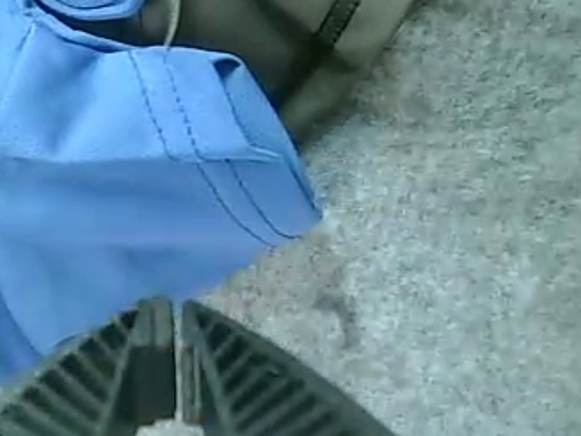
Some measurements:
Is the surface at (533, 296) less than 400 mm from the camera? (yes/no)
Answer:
yes
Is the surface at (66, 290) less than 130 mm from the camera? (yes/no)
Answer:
no
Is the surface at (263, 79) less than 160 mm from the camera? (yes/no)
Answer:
no
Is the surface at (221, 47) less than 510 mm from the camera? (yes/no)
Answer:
yes
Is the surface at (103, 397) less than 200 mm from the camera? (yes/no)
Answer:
yes
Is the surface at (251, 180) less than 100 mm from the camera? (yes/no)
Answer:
no
